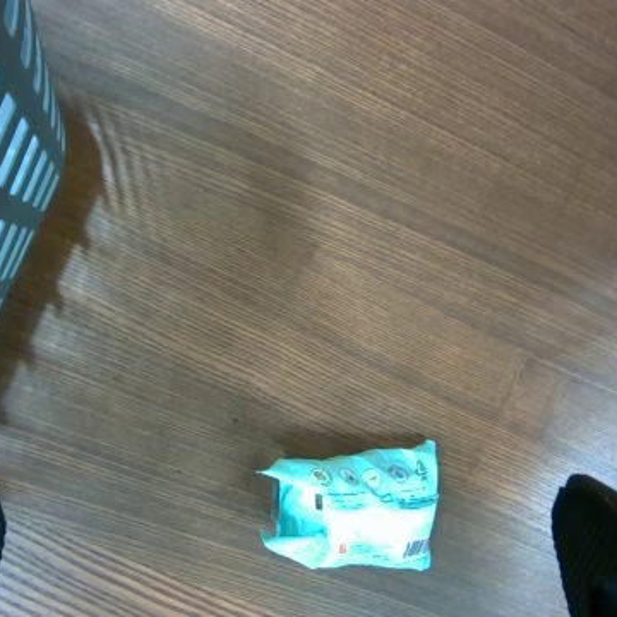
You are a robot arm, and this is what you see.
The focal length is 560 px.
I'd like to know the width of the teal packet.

60mm.

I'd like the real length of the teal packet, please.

96mm.

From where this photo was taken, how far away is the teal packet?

314mm.

